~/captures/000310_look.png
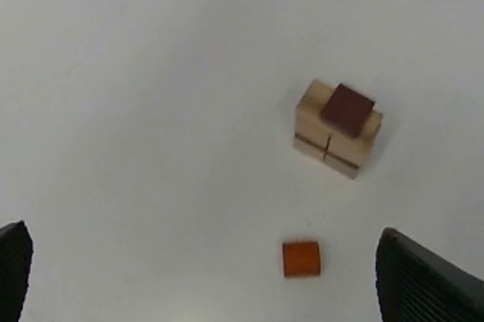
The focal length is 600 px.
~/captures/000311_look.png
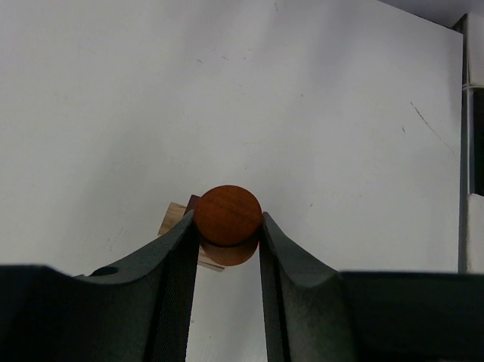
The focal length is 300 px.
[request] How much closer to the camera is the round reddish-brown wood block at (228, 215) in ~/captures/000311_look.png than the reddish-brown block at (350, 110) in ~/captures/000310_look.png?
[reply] 12.0in.
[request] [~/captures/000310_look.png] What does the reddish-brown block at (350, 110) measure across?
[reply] 1.2in.
